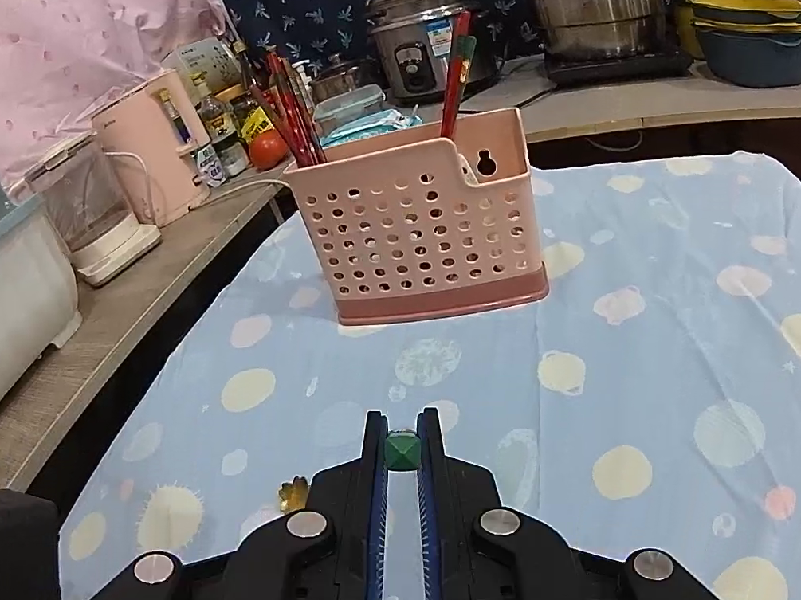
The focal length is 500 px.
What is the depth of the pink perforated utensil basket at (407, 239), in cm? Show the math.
True size ≈ 17.7 cm
Edges: (313, 242), (532, 202)
Size in pixels = √((532 - 313)² + (242 - 202)²) = 223 px
Depth = focal length × true size / size in pixels = 500 × 17.7 / 223 = 39.7 cm
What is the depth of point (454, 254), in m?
0.379
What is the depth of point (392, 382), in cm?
36.2
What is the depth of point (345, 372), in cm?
38.5
